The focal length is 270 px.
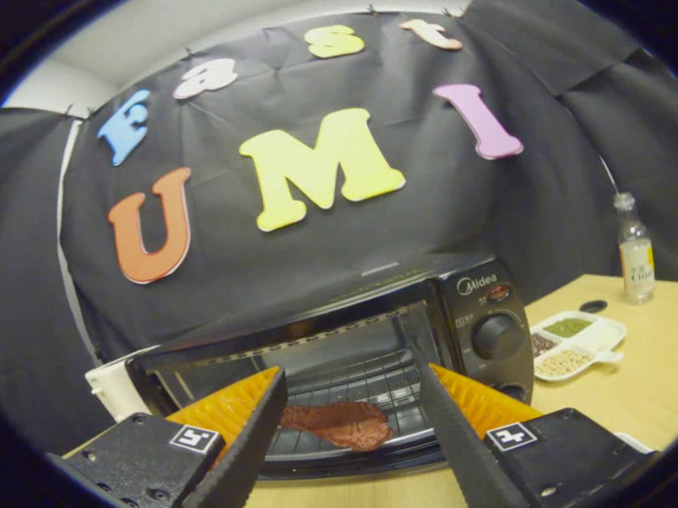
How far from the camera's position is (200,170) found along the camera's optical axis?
0.63m

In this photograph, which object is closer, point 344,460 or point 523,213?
point 344,460

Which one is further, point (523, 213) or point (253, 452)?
point (523, 213)

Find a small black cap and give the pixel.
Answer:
(592, 305)

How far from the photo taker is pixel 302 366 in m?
0.38

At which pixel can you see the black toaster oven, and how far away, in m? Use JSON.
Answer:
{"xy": [482, 329], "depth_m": 0.150}

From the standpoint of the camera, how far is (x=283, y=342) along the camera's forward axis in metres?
0.17

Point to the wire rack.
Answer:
(364, 387)

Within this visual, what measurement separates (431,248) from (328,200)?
0.26 metres

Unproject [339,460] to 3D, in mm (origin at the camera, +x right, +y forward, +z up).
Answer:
(-4, 170, -211)

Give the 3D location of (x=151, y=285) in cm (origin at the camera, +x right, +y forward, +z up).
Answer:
(-49.7, 57.8, -8.8)

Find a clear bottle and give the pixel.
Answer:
(636, 254)

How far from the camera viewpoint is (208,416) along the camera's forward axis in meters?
0.08

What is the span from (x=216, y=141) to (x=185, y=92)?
0.38 metres

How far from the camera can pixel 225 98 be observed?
0.67 meters

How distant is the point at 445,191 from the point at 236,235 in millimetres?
503

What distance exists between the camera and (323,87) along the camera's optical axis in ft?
2.19

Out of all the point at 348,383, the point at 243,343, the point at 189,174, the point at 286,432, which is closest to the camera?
the point at 243,343

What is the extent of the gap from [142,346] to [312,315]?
0.70m

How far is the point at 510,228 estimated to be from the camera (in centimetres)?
56.9

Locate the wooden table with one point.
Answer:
(665, 377)

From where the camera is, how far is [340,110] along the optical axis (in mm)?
654
